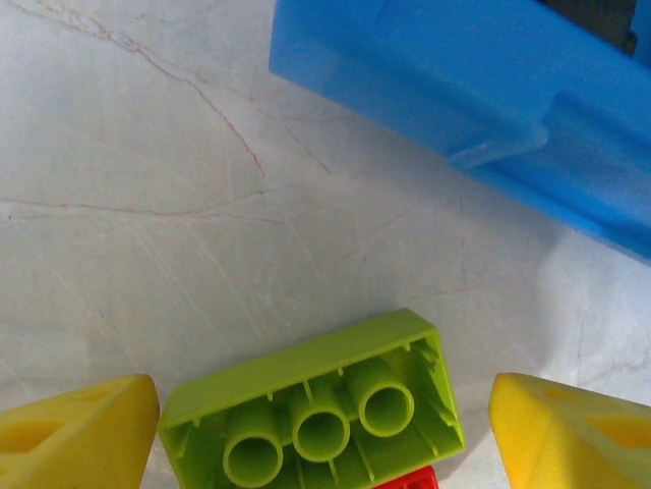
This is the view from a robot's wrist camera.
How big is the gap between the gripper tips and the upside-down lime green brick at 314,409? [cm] The gap between the jaw tips and the upside-down lime green brick at 314,409 is about 0.4 centimetres.
